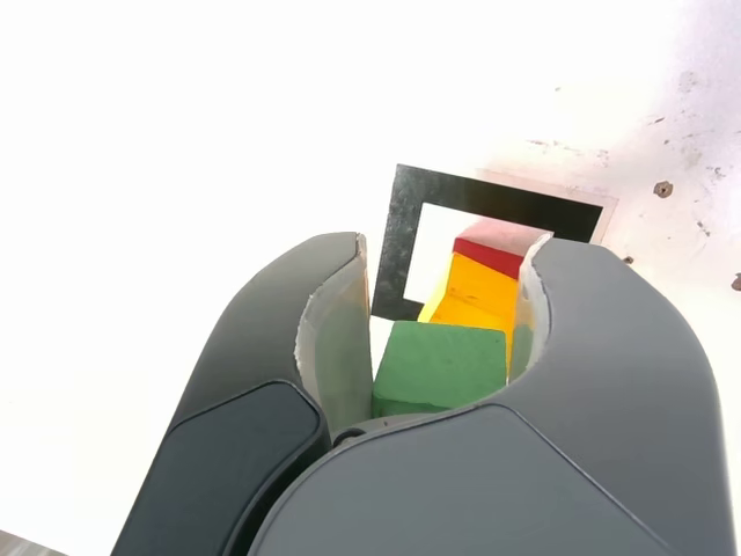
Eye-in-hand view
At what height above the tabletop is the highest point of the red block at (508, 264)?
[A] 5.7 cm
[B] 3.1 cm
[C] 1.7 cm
C
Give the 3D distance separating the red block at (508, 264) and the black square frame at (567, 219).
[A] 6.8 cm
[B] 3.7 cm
B
